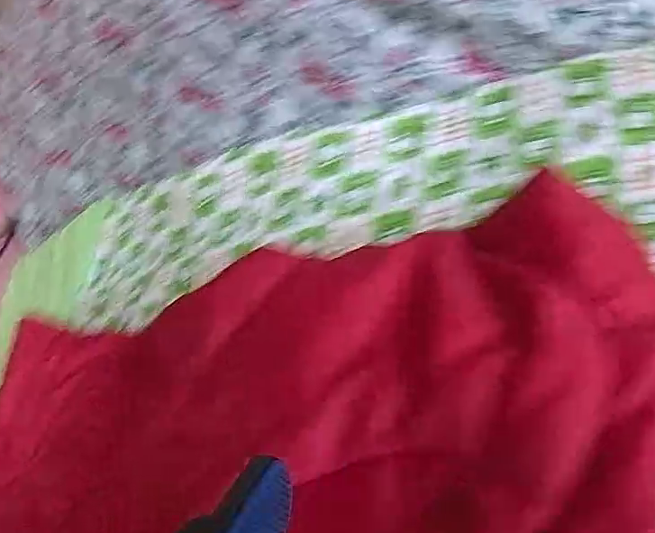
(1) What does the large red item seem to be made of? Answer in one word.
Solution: Fabric
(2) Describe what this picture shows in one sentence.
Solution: A piece of red cloth lies over a green and white patterned cloth, with a grey and pink patterned surface behind and a blue and black gripper tip at the bottom edge.
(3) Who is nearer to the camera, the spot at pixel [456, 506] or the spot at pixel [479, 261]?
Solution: the spot at pixel [456, 506]
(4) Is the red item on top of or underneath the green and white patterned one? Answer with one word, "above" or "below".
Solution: Above
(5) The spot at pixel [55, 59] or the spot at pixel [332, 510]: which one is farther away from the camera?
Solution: the spot at pixel [55, 59]
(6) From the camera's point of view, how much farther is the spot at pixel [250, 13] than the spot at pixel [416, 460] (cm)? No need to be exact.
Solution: 30 cm
